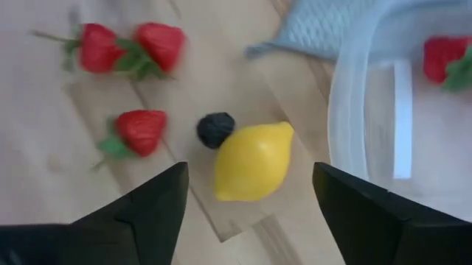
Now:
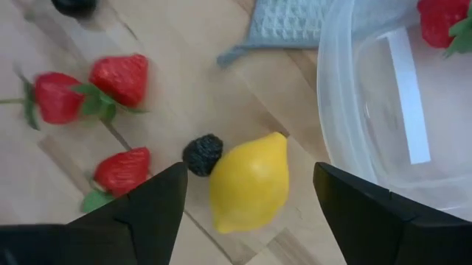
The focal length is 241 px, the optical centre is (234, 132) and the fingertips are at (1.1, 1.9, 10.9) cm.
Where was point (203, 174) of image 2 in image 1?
[213, 146]
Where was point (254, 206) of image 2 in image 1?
[253, 182]
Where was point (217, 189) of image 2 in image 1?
[224, 162]
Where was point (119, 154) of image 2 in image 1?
[141, 110]
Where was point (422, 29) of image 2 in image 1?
[424, 63]
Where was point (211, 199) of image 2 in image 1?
[216, 168]
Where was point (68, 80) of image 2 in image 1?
[112, 34]
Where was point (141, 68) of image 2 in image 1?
[178, 39]
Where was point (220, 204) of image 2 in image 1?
[224, 173]
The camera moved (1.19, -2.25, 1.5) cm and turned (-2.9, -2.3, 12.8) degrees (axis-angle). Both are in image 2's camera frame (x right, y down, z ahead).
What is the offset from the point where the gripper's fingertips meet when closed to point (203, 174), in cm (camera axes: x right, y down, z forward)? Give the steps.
Match in image 1: (213, 146)
Lens distortion: small
With the camera's turn undone = (213, 146) rotated by (2.9, 2.3, -12.8) degrees = (225, 137)
Parallax in y = 137 - 174 = -37 px
Pixels from centre = 137 - 132 = 5 px
Depth = (focal length × move down - pixels from centre × move ahead) / parallax = (241 × (-2.25) - 5 × 1.5) / (-37) = (-542.25 - 7.5) / (-37) = -549.75 / (-37) = 14.9 cm
Right of the camera = (x - centre x) × depth / focal length = (203 - 234) × 14.9 / 241 = -1.9 cm
Down from the camera = (y - centre y) × depth / focal length = (174 - 132) × 14.9 / 241 = 2.6 cm
Offset = (right, down, depth) - fingertips = (-1.9, 2.6, 14.9) - (1.1, 1.9, 10.9) = (-3.0, 0.7, 4.0) cm
Would closing now pinch that exact spot? no
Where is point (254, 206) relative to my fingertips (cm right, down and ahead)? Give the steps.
Match in image 1: (253, 182)
Lens distortion: small
With the camera's turn undone = (253, 182) rotated by (2.9, 2.3, -12.8) degrees = (272, 163)
Parallax in y = 163 - 206 = -43 px
Pixels from centre = 163 - 132 = 31 px
Depth = (focal length × move down - pixels from centre × move ahead) / parallax = (241 × (-2.25) - 31 × 1.5) / (-43) = (-542.25 - 46.5) / (-43) = -588.75 / (-43) = 13.7 cm
Right of the camera = (x - centre x) × depth / focal length = (254 - 234) × 13.7 / 241 = 1.1 cm
Down from the camera = (y - centre y) × depth / focal length = (206 - 132) × 13.7 / 241 = 4.2 cm
Offset = (right, down, depth) - fingertips = (1.1, 4.2, 13.7) - (1.1, 1.9, 10.9) = (0.0, 2.3, 2.8) cm
Would closing now pinch that exact spot? no
